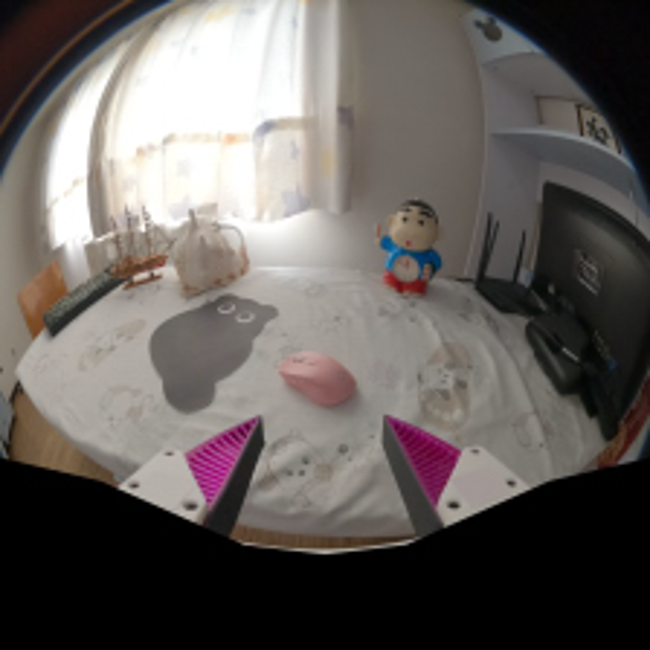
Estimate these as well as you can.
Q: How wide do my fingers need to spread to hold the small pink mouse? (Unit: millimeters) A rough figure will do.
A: 62 mm
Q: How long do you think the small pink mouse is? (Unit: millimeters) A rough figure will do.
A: 99 mm
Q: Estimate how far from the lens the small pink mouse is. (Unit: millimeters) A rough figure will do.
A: 323 mm
